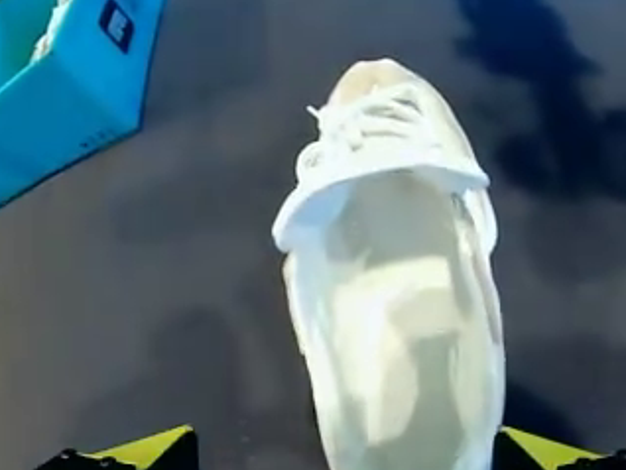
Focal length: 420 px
**Question:** Give me the range from the camera to the spot at pixel x=512, y=250. [centimetres] Number only.
**Answer:** 25.5

**Question:** With the spot at pixel x=512, y=417 as zero, what's the depth of the spot at pixel x=233, y=286, in centimetres? Number only.
**Answer:** 8.5

**Question:** the camera and the spot at pixel x=219, y=455 more than 12 cm apart? Write 1 for yes and 0 for no.
**Answer:** 1

**Question:** For this image, determine the depth of the spot at pixel x=146, y=158. [centimetres] Number only.
**Answer:** 37.8

**Question:** Tell me the distance from the viewpoint to the spot at pixel x=73, y=217. [centimetres] Number only.
**Answer:** 38.6

**Question:** Along the viewing direction, how far away is the spot at pixel x=16, y=292, in centimetres? Number only.
**Answer:** 38.4

**Question:** Calculate the distance from the spot at pixel x=73, y=217 to the spot at pixel x=16, y=292. [centimetres] Number only.
**Answer:** 11.8

